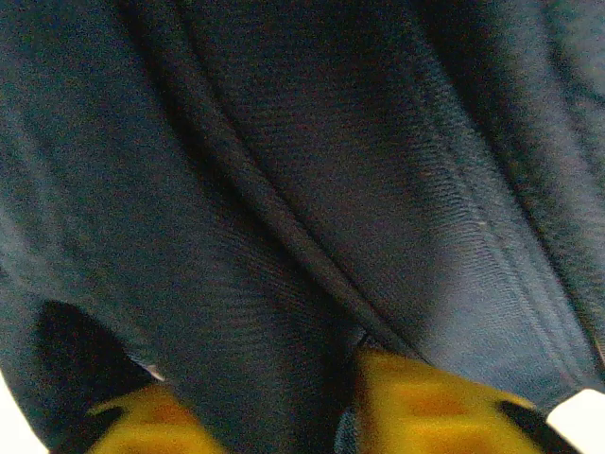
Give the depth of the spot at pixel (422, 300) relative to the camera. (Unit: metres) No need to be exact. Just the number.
0.10
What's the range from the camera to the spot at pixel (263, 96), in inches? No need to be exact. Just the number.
3
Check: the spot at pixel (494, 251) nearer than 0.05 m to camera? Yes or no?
No
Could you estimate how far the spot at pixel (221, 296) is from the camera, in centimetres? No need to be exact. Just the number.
7
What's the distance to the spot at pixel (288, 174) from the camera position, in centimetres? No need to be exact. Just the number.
8
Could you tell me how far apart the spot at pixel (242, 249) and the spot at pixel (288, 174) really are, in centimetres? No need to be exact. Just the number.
2
